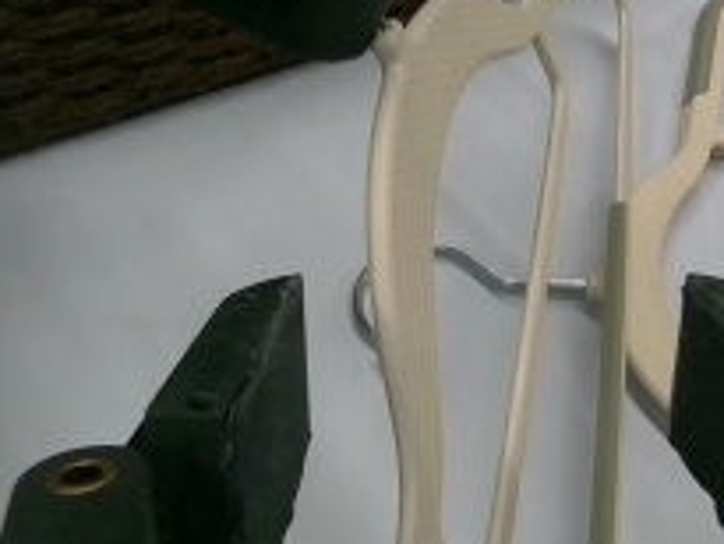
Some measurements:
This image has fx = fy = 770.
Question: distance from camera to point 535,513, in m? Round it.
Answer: 0.20 m

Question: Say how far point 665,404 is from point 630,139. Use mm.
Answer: 125 mm

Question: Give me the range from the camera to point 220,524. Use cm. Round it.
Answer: 7 cm

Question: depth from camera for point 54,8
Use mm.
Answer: 290 mm

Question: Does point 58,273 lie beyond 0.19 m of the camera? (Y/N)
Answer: Y

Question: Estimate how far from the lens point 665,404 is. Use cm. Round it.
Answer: 22 cm

